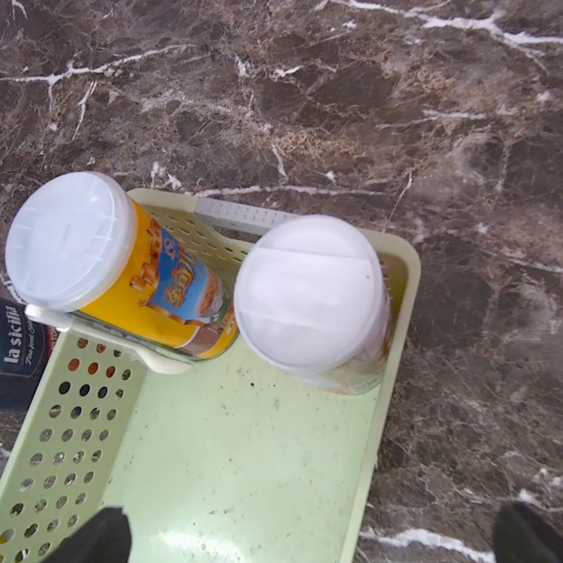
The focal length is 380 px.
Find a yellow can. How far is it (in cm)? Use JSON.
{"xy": [93, 258], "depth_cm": 17.5}
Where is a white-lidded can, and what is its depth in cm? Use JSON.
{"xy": [312, 301], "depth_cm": 16.1}
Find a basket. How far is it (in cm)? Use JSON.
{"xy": [233, 459], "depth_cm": 27.8}
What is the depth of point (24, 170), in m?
0.43
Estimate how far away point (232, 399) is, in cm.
29.0
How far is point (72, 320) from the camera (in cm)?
18.8
